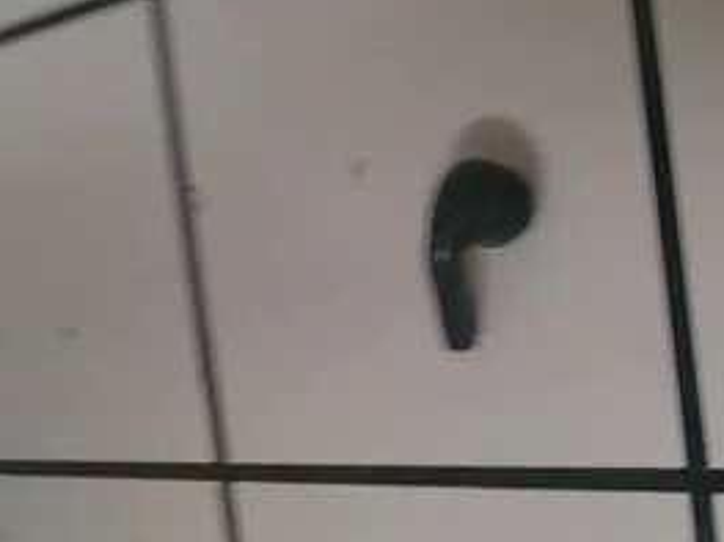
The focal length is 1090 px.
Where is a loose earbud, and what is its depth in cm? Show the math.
Pixel: (477, 204)
Opposite edges: (438, 303), (502, 166)
Size in the image = sqrt((502 - 438)^2 + (303 - 166)^2) = 151 px
Actual size ≈ 2.5 cm
Distance from the camera = focal length * actual size / size in the image = 1090 * 2.5 / 151 = 18.0 cm
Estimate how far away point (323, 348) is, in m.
0.205
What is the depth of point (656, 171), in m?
0.166
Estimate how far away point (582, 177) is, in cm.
17.3
